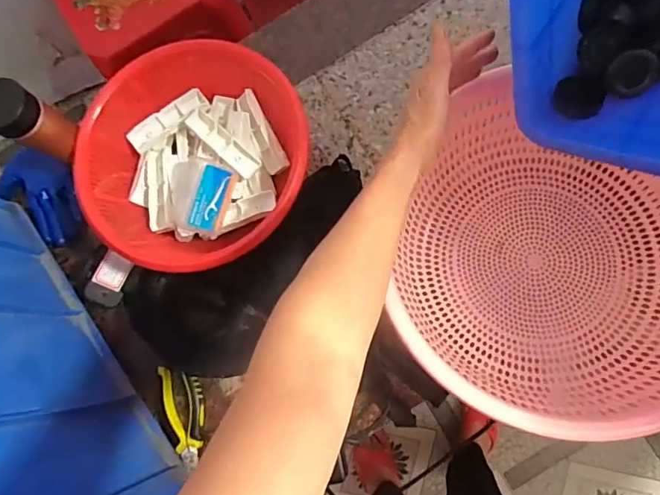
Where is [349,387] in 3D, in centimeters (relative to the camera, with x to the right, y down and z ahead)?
(1.3, 9.1, 32.0)

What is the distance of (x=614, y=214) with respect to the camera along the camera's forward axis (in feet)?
1.984

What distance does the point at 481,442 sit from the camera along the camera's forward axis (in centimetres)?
113.2

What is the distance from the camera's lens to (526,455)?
3.755 feet

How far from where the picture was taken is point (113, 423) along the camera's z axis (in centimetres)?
58.2

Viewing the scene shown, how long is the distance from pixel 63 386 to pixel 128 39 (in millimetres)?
763

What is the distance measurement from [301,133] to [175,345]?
0.316m

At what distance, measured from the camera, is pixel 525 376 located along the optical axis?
22.16 inches

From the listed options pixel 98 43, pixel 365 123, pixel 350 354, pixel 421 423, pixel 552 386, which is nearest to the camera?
pixel 350 354

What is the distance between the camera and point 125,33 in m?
1.043

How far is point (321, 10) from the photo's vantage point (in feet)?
2.455

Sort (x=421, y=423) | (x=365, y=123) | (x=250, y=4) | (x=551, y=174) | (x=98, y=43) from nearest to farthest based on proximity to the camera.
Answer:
(x=551, y=174) → (x=365, y=123) → (x=98, y=43) → (x=421, y=423) → (x=250, y=4)

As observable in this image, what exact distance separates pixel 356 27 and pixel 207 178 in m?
0.329

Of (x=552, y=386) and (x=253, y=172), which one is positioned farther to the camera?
(x=253, y=172)

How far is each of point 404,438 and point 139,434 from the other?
29.82 inches

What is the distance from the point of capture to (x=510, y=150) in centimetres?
64.0

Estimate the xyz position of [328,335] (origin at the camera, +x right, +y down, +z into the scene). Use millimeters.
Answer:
(-1, 59, 330)

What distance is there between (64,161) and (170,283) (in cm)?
21.8

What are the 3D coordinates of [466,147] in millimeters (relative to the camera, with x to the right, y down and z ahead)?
(182, -132, 643)

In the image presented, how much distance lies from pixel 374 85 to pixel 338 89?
5.3cm

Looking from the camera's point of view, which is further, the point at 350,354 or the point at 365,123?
the point at 365,123

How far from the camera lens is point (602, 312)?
0.583 m

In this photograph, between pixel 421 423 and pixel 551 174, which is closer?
pixel 551 174
